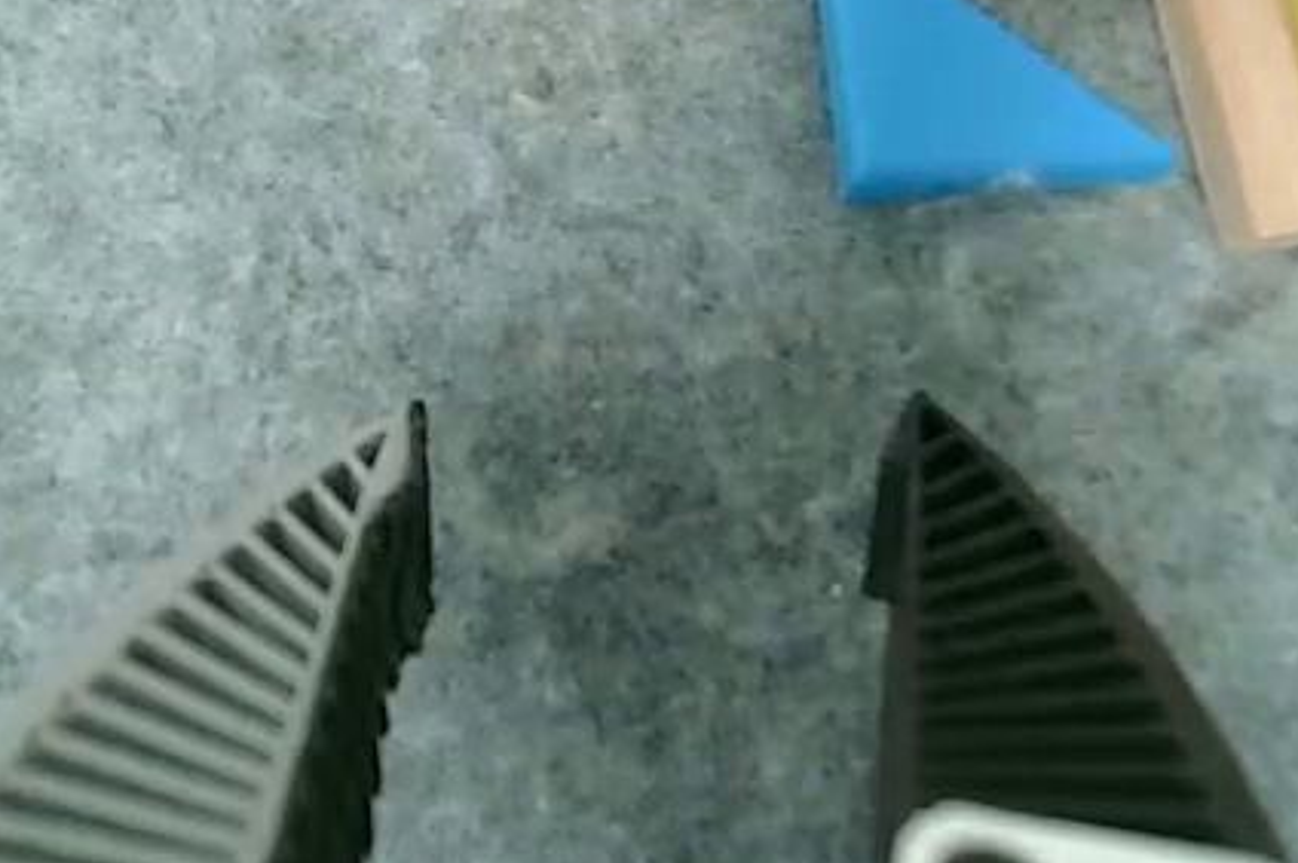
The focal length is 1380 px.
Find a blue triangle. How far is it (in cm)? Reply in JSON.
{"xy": [935, 81], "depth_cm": 14.7}
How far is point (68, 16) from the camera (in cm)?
16.1
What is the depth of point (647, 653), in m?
0.14
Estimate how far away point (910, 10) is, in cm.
14.9
